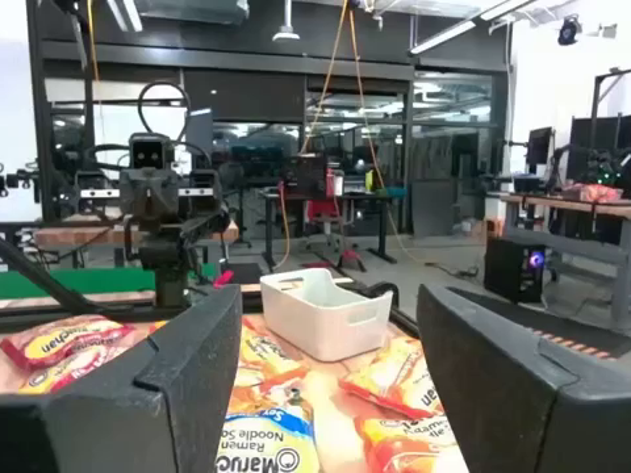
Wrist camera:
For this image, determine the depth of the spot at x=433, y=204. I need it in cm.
Somewhere near 575.4 cm.
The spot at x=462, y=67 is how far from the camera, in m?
It's about 5.526 m away.
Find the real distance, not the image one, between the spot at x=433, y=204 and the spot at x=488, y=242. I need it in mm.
Best guess: 1996 mm.
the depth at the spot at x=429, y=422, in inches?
I'd estimate 15.9 in.
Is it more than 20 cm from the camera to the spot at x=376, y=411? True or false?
true
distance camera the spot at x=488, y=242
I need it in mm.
Estimated at 3818 mm.
